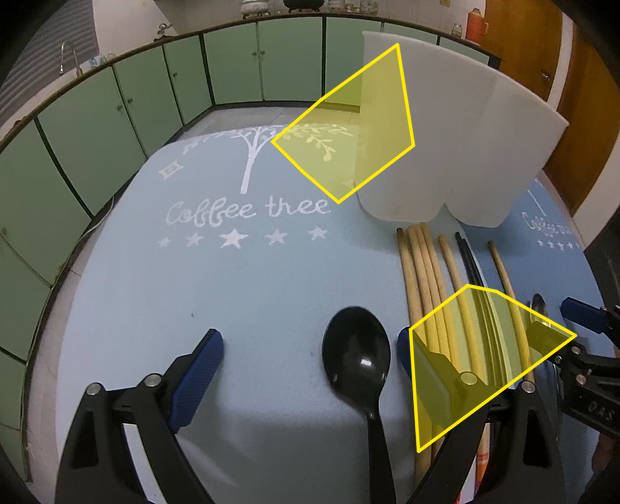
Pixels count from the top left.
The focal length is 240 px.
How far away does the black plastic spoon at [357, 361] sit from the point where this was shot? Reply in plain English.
The black plastic spoon at [357, 361] has a depth from the camera of 0.098m.

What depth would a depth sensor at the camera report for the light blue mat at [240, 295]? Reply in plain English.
The light blue mat at [240, 295] sits 0.131m from the camera.

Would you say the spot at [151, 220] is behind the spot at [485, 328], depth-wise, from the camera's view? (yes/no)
yes

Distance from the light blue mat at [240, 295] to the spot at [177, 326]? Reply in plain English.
A straight line from the spot at [177, 326] to the light blue mat at [240, 295] would be 0.043m long.

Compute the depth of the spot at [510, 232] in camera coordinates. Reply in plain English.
Measured from the camera, the spot at [510, 232] is 0.160m away.

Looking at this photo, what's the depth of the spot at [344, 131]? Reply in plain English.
The camera sees the spot at [344, 131] at a depth of 0.231m.

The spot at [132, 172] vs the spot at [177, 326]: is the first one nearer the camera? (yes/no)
no

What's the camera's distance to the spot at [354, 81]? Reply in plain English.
Judging by eye, the spot at [354, 81] is 1.249m from the camera.

